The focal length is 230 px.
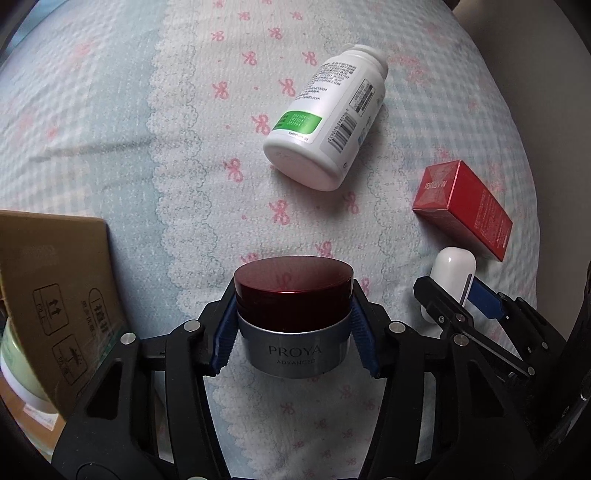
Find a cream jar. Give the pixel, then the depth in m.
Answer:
(294, 318), 0.078 m

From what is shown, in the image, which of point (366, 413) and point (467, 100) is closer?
point (366, 413)

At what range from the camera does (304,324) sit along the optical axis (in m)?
0.08

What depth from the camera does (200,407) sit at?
4.2 cm

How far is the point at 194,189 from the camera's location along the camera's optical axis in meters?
0.13

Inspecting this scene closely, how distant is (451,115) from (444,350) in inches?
8.31

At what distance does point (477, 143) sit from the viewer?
0.560 ft

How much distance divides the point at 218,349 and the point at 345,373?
0.397 feet

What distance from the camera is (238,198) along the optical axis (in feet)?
0.44

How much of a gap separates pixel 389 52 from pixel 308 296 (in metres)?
0.22

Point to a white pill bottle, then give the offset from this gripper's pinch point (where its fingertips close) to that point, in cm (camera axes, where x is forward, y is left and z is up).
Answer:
[327,118], offset (-3.0, -1.6, 8.7)

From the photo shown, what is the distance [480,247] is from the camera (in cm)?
13.9

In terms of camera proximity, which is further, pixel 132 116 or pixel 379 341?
pixel 132 116

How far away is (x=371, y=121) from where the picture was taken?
0.12 meters

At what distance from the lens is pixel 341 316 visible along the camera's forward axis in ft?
0.29

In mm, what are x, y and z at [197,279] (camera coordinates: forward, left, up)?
(130, 61, -33)

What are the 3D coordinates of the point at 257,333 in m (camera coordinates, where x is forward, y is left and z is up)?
(0.083, 0.015, -0.043)

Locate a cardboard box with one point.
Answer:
(55, 295)

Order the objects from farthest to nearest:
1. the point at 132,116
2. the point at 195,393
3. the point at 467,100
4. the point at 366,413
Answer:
the point at 467,100
the point at 366,413
the point at 132,116
the point at 195,393

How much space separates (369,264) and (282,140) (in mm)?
99
